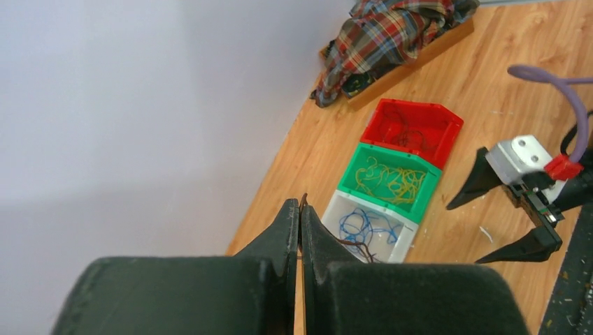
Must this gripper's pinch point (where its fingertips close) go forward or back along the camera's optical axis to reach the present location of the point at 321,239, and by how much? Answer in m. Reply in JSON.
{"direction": "back", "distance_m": 0.055}

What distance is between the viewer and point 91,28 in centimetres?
53.5

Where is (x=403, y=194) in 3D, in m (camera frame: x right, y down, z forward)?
(0.221, 0.051, 0.653)

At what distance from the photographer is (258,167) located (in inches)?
35.44

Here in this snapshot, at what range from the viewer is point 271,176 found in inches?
35.80

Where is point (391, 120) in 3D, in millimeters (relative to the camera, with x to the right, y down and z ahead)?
(218, -123, 735)

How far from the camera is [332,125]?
858 mm

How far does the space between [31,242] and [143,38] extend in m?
0.440

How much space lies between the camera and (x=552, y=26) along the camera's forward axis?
0.636 meters

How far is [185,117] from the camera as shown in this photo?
27.67 inches

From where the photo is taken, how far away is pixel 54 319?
1.999 ft

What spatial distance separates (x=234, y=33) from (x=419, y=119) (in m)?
0.487

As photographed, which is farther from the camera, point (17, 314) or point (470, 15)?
point (470, 15)

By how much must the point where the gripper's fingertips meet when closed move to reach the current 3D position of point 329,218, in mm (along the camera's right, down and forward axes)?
(62, 87, 520)

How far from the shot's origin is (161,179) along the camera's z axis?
0.698m

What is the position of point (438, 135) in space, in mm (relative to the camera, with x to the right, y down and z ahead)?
(306, -78, 671)

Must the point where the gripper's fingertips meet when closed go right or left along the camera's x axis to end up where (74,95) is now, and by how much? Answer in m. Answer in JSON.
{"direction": "left", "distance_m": 0.412}

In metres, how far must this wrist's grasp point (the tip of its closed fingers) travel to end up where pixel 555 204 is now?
0.338

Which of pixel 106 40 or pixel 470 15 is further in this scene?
pixel 470 15

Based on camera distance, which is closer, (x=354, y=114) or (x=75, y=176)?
(x=75, y=176)

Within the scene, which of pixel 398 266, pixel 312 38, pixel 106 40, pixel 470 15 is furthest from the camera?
pixel 312 38

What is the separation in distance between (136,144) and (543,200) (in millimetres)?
694

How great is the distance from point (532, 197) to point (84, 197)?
0.733 metres

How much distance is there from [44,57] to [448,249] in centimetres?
79.4

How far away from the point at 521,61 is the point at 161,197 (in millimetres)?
860

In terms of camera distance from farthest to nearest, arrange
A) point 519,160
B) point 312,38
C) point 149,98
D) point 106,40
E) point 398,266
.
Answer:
point 312,38 > point 149,98 > point 106,40 > point 519,160 > point 398,266

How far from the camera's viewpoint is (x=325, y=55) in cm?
94.1
